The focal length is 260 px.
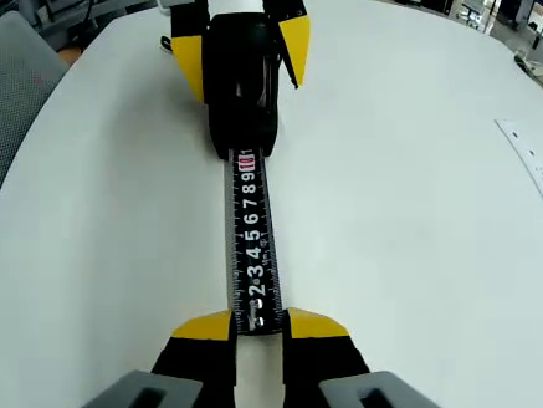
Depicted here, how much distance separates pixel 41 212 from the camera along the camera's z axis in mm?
152

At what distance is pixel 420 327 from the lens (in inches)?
4.85

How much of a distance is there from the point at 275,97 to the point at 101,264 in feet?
0.494

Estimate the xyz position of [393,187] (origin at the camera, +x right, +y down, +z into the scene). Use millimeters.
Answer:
(86, -11, 173)

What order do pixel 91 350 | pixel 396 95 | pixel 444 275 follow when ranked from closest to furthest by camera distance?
pixel 91 350 → pixel 444 275 → pixel 396 95

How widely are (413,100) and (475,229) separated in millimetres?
148

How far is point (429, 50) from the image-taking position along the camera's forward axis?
315 mm

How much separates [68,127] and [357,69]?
31.7 centimetres

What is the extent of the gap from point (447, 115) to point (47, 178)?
15.58 inches

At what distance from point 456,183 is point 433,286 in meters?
0.094

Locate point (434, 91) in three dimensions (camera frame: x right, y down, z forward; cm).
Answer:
(19.3, -12.8, 24.5)

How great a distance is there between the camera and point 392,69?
0.262 m

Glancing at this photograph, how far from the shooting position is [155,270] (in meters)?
0.139

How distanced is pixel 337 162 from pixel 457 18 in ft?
17.683

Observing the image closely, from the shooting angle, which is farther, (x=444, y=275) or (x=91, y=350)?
(x=444, y=275)

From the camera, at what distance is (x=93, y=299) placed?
0.125 meters

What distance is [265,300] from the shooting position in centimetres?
12.0

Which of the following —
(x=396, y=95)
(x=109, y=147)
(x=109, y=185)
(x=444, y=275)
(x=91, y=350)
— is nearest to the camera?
(x=91, y=350)

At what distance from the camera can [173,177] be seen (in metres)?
0.172

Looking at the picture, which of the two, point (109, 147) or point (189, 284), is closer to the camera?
point (189, 284)

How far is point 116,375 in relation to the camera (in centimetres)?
10.4

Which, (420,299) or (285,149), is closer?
(420,299)

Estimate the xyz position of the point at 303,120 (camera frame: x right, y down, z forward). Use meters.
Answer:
(0.027, -0.068, 0.205)
